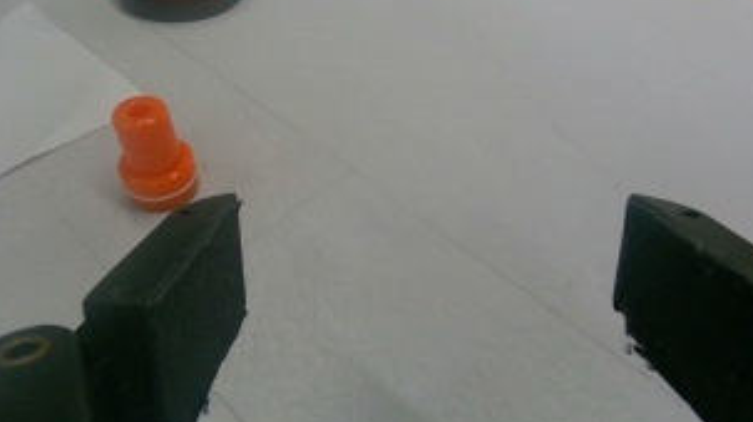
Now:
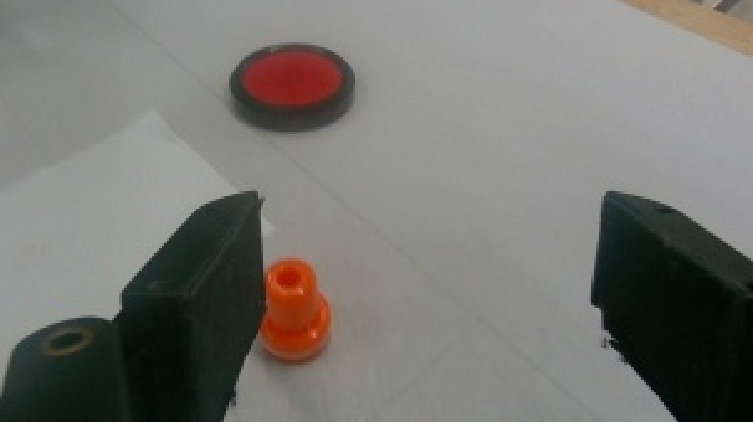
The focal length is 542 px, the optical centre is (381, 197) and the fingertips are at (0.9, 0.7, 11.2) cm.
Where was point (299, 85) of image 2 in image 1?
out of view
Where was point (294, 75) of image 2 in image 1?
out of view
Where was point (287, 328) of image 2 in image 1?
[146, 169]
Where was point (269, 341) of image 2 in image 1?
[129, 185]
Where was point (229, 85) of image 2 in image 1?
out of view
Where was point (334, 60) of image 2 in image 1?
out of view
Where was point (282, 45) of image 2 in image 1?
out of view
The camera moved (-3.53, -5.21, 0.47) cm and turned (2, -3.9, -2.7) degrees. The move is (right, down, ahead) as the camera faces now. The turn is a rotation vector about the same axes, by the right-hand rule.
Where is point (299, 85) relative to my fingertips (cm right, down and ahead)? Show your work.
Match in image 1: out of view, so can't triangulate
Depth ≈ 29.6 cm
Right of the camera = (x − centre x) × depth / focal length = (299 − 381) × 29.6 / 542 = -4.5 cm
Down from the camera = (y − centre y) × depth / focal length = (85 − 197) × 29.6 / 542 = -6.1 cm
From the fingertips = (right, down, depth) − fingertips = (-4.5, -6.1, 29.6) − (0.9, 0.7, 11.2) = (-5.4, -6.8, 18.4) cm
Between the fingers? no
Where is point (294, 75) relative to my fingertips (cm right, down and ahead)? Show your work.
Match in image 1: out of view, so can't triangulate
Depth ≈ 30.2 cm
Right of the camera = (x − centre x) × depth / focal length = (294 − 381) × 30.2 / 542 = -4.8 cm
Down from the camera = (y − centre y) × depth / focal length = (75 − 197) × 30.2 / 542 = -6.8 cm
From the fingertips = (right, down, depth) − fingertips = (-4.8, -6.8, 30.2) − (0.9, 0.7, 11.2) = (-5.7, -7.5, 19.0) cm
Between the fingers? no
